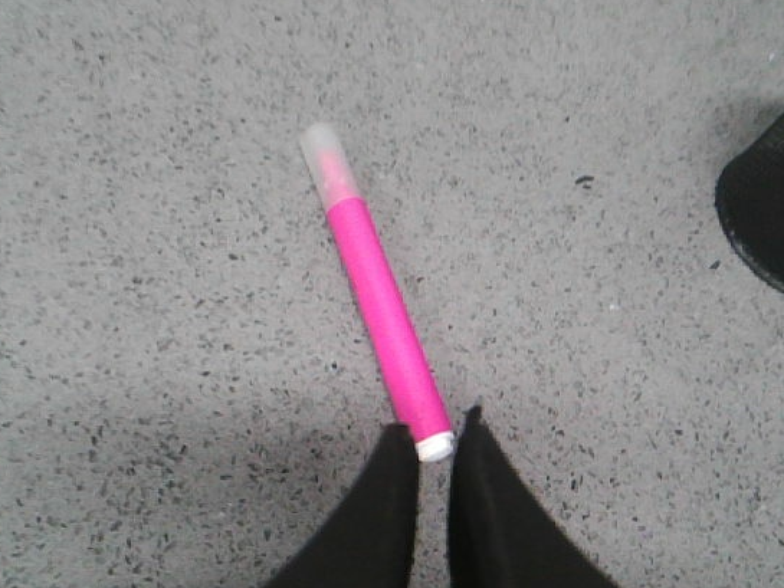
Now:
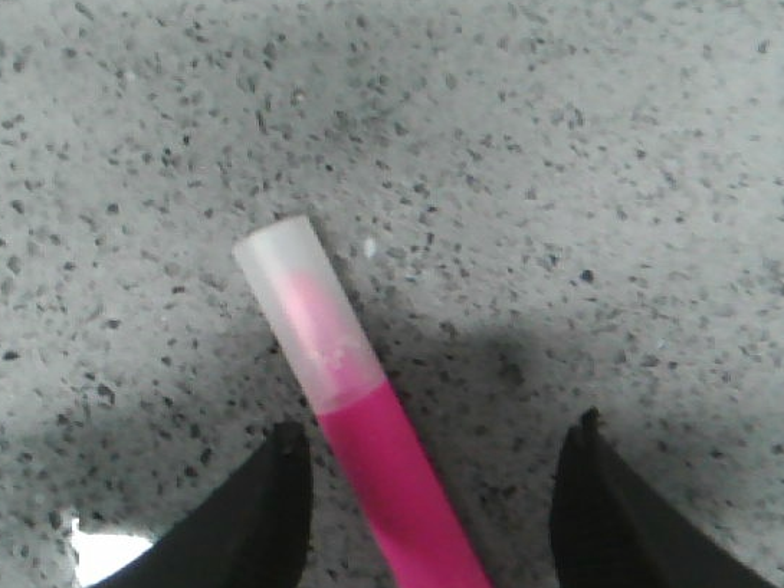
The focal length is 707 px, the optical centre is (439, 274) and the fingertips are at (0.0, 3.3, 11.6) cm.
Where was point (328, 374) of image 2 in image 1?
[338, 186]
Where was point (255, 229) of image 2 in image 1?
[310, 125]
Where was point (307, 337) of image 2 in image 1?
[330, 171]
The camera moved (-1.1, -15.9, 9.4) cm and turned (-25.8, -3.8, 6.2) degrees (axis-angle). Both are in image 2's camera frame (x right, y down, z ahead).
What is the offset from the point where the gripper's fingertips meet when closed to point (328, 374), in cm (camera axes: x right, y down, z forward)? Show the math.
In image 1: (338, 186)
Lens distortion: small
Corrected for the turn = (338, 186) rotated by (25.8, 3.8, -6.2) degrees = (343, -168)
Parallax in y = -168 - 374 = -542 px
Pixels from centre = -168 - 274 = -442 px
Depth = (focal length · move down - pixels from centre · move ahead) / parallax = (707 · (-15.9) - (-442) · 9.4) / (-542) = (-11241.3 - (-4154.8)) / (-542) = -7086.5 / (-542) = 13.1 cm
Right of the camera = (x - centre x) · depth / focal length = (328 - 439) · 13.1 / 707 = -2.1 cm
Down from the camera = (y - centre y) · depth / focal length = (374 - 274) · 13.1 / 707 = 1.9 cm
From the fingertips = (right, down, depth) - fingertips = (-2.1, 1.9, 13.1) - (0.0, 3.3, 11.6) = (-2.1, -1.4, 1.5) cm
Between the fingers? no
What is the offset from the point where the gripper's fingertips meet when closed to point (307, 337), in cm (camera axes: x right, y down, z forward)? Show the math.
In image 1: (330, 171)
Lens distortion: small
Corrected for the turn = (330, 171) rotated by (25.8, 3.8, -6.2) degrees = (331, -187)
Parallax in y = -187 - 337 = -524 px
Pixels from centre = -187 - 274 = -461 px
Depth = (focal length · move down - pixels from centre · move ahead) / parallax = (707 · (-15.9) - (-461) · 9.4) / (-524) = (-11241.3 - (-4333.4)) / (-524) = -6907.9 / (-524) = 13.2 cm
Right of the camera = (x - centre x) · depth / focal length = (307 - 439) · 13.2 / 707 = -2.5 cm
Down from the camera = (y - centre y) · depth / focal length = (337 - 274) · 13.2 / 707 = 1.2 cm
From the fingertips = (right, down, depth) - fingertips = (-2.5, 1.2, 13.2) - (0.0, 3.3, 11.6) = (-2.5, -2.1, 1.6) cm
Between the fingers? no
